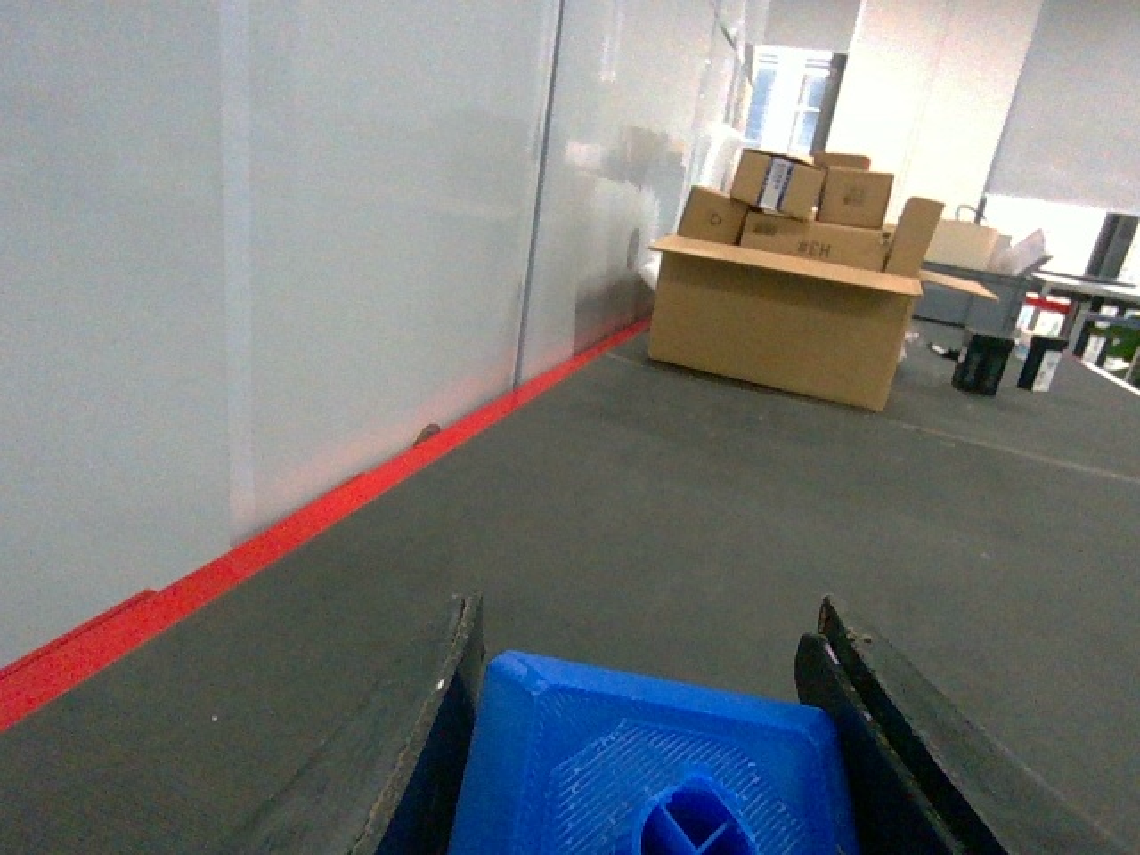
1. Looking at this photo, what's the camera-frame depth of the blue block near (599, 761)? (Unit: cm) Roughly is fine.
7 centimetres
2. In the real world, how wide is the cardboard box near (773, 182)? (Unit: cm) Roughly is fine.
10 centimetres
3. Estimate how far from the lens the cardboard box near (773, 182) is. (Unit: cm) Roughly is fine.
130 centimetres
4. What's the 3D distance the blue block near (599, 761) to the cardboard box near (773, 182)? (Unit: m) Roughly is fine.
1.37 metres
